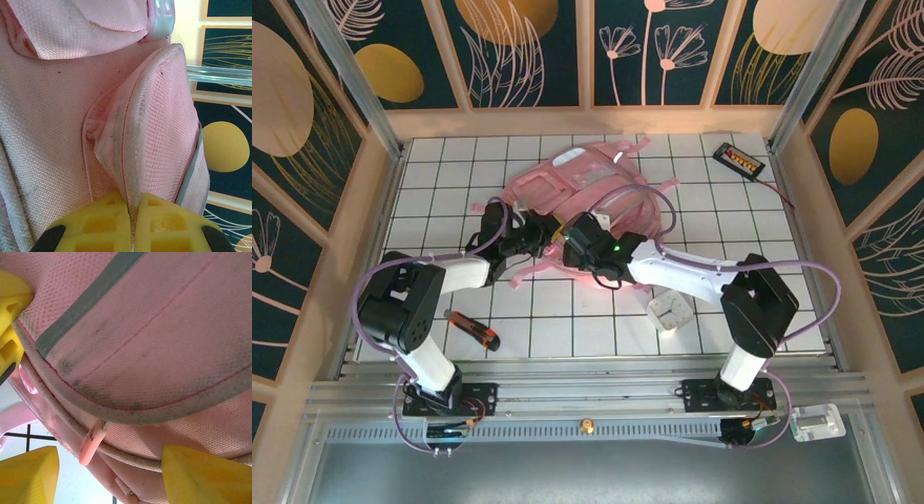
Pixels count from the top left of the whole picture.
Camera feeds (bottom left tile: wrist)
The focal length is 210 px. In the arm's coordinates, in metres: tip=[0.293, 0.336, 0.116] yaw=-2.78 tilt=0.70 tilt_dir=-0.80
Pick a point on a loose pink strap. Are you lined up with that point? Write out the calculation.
Loose pink strap: pixel (2, 433)
Going straight down, the gripper lands at: (113, 454)
Offset right in the image ~ -0.158 m
Offset up in the image ~ 0.001 m
Image right, in the arm's axes = (cos(yaw), sin(yaw)) = (cos(-2.78), sin(-2.78)) = (-0.935, -0.354)
Image up, in the arm's axes = (-sin(yaw), cos(yaw)) = (0.354, -0.935)
Move = offset right * image right + offset up * image up = -0.158 * (-0.935, -0.354) + 0.001 * (0.354, -0.935) = (0.148, 0.055) m
Goal = tip + move = (0.293, 0.336) + (0.148, 0.055) = (0.441, 0.391) m
Distance to move = sqrt(0.148**2 + 0.055**2) = 0.158 m
Lined up (within 0.02 m)? 0.158 >= 0.02, so no
